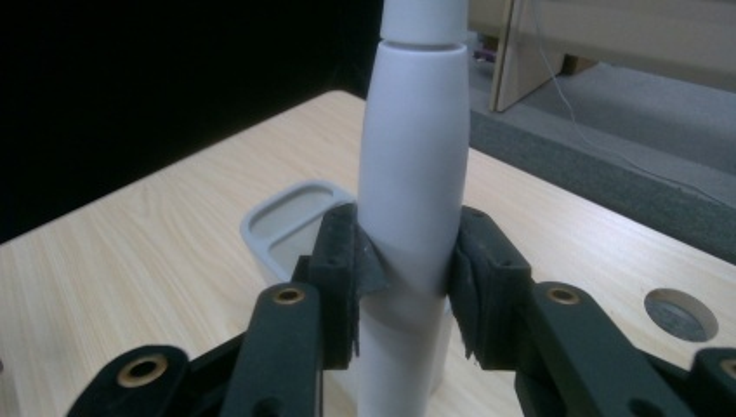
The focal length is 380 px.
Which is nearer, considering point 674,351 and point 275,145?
point 674,351

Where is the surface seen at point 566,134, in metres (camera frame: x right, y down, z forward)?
(0.890, -0.328, 1.677)

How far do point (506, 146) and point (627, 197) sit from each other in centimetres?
50.6

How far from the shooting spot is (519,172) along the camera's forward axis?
17.83 inches

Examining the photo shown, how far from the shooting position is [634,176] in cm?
145.9

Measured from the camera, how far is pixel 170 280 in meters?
0.369

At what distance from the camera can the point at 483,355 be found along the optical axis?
0.077 metres

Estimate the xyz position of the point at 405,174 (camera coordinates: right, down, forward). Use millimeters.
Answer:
(8, -7, 81)

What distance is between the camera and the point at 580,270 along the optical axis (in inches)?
13.60

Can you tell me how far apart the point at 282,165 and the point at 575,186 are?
4.551ft

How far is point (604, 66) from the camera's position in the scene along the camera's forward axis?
2.128m

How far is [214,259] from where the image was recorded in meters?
0.384

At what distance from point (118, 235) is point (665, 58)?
165.1 centimetres

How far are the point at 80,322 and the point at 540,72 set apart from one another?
2.044 metres

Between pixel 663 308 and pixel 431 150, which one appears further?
pixel 663 308

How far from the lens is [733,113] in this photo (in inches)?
67.25

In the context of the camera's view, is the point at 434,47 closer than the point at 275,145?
Yes

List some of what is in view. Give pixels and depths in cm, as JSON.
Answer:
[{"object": "handle", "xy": [414, 174], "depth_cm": 8.1}]
